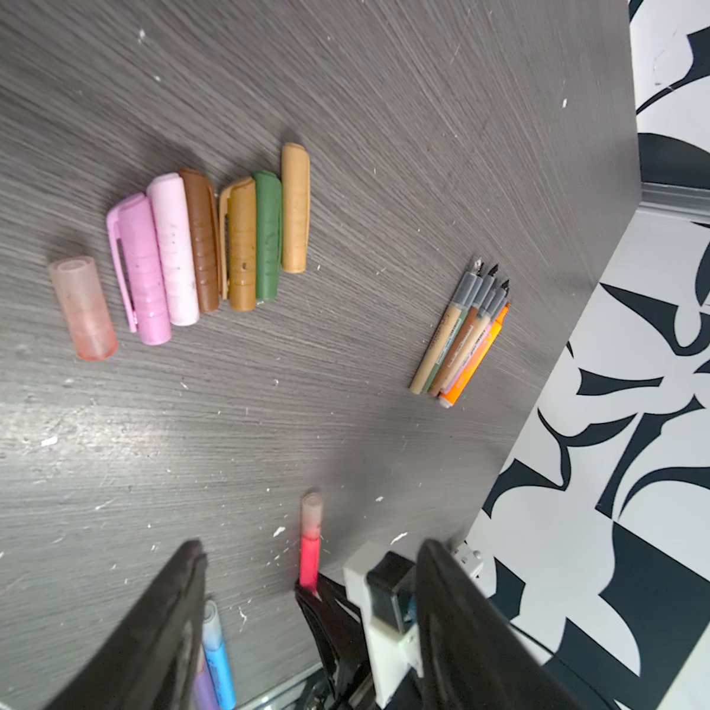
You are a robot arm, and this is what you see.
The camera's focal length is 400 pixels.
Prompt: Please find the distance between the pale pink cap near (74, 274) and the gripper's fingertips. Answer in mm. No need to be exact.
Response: 121 mm

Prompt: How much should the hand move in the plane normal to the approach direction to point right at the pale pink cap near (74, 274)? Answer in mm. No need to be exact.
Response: 82 mm to the left / 43 mm up

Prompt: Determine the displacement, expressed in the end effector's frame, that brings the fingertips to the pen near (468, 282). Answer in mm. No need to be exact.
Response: 145 mm to the right / 27 mm down / 270 mm forward

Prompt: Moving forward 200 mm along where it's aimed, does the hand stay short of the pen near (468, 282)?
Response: yes

